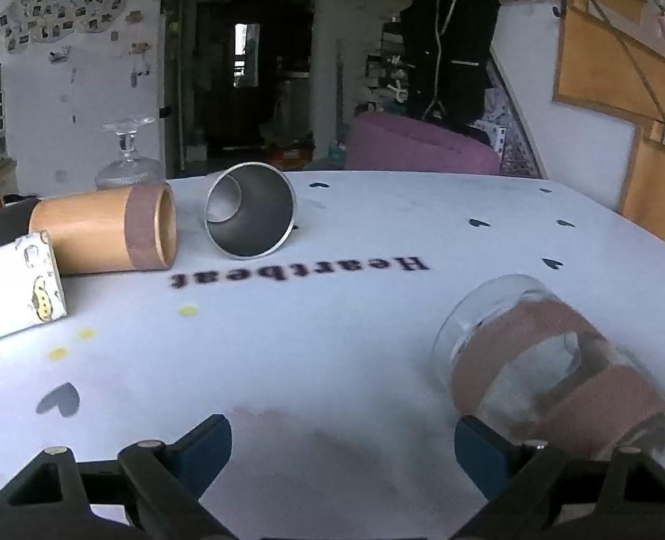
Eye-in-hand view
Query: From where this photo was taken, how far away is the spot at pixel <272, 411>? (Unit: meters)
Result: 0.209 meters or so.
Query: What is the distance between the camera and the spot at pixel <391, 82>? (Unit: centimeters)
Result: About 169.6 centimeters.
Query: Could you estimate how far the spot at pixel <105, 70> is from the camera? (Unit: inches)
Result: 87.3 inches or so.
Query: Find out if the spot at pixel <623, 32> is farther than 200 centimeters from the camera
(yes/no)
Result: No.
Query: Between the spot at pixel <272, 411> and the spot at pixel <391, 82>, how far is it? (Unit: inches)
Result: That's roughly 68.8 inches.
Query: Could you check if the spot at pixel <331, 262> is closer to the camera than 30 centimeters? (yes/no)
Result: No.
